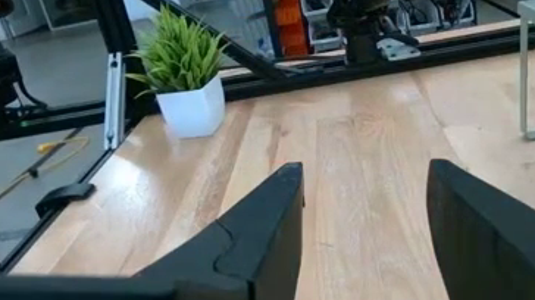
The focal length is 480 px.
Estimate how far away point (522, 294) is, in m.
0.066
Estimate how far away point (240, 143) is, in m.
0.588
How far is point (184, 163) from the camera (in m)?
0.559
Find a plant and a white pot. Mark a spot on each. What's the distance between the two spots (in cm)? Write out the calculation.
Plant: pixel (181, 50), depth ≈ 58.1 cm
White pot: pixel (193, 109), depth ≈ 60.7 cm
Difference in the image plane ≈ 7.3 cm
Depth difference = 60.7 - 58.1 = 2.6 cm
Distance = √(difference in the image plane² + depth difference²) = √(7.3² + 2.6²) = 7.7 cm
